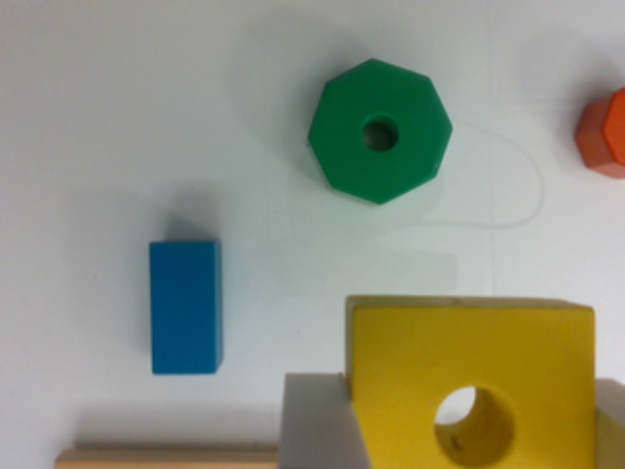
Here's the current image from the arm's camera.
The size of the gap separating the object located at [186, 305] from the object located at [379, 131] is 6 centimeters.
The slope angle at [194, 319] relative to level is 2°.
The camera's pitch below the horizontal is 88°.
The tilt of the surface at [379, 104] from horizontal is 1°.
